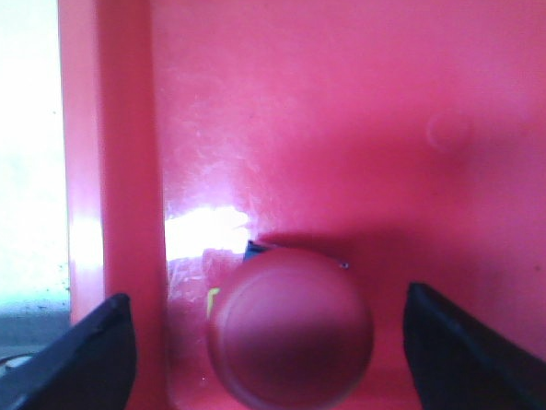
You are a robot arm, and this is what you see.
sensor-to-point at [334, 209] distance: 0.179 m
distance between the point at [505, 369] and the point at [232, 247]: 0.118 m
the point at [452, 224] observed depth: 0.178 m
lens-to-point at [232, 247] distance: 0.181 m
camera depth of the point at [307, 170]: 0.180 m
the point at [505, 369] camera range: 0.077 m
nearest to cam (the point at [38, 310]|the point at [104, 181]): the point at [104, 181]
